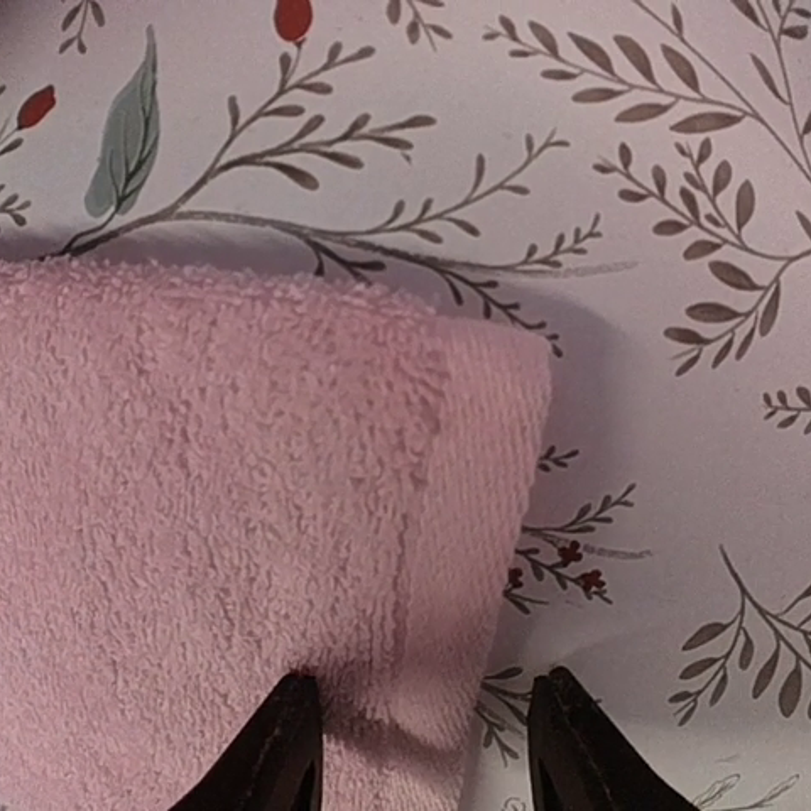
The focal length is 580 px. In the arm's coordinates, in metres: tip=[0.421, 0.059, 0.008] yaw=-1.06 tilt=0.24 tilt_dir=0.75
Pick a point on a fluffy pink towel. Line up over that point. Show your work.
Fluffy pink towel: pixel (171, 489)
Spot straight below the gripper: (424, 696)
Error right in the picture ~ -0.039 m
Error up in the picture ~ 0.041 m
Picture right, in the arm's axes = (cos(yaw), sin(yaw)) = (cos(-1.06), sin(-1.06)) = (0.489, -0.872)
Picture up, in the arm's axes = (-sin(yaw), cos(yaw)) = (0.872, 0.489)
Move = error right * picture right + error up * picture up = -0.039 * (0.489, -0.872) + 0.041 * (0.872, 0.489) = (0.017, 0.054) m
Target = tip + move = (0.421, 0.059) + (0.017, 0.054) = (0.438, 0.113) m
Length of the move = sqrt(0.017**2 + 0.054**2) = 0.057 m
Already lined up (within 0.02 m)? 0.057 >= 0.02, so no
